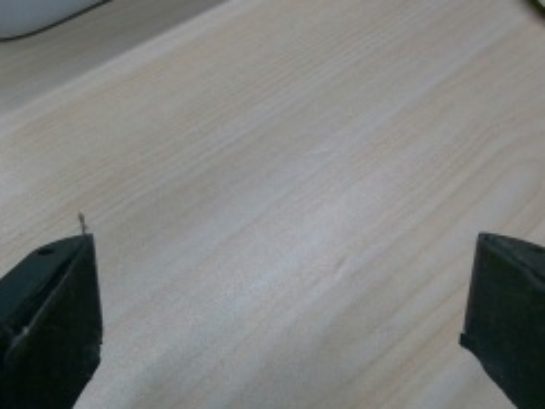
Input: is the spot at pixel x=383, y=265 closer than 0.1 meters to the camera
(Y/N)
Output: N
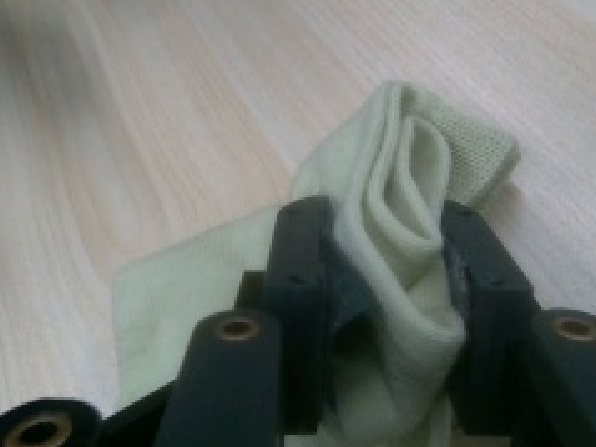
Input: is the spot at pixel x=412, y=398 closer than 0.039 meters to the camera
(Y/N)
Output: N
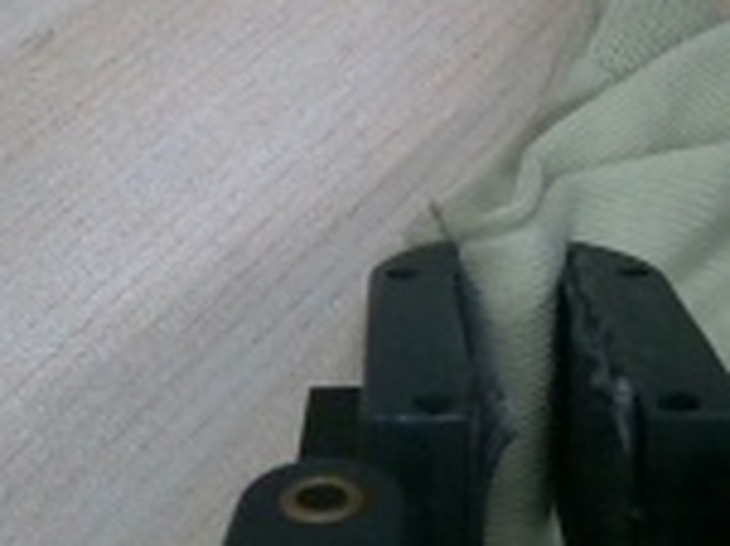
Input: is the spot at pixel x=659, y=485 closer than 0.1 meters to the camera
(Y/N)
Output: Y
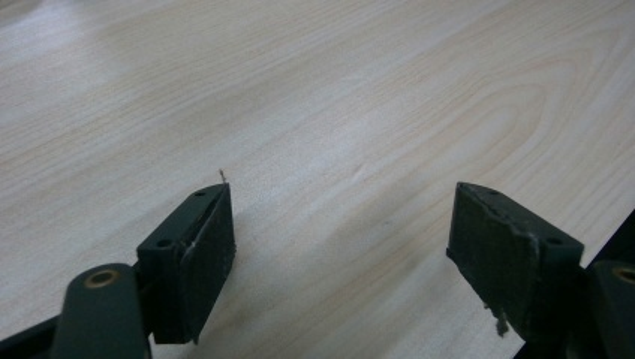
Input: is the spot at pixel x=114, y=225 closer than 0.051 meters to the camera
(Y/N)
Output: N
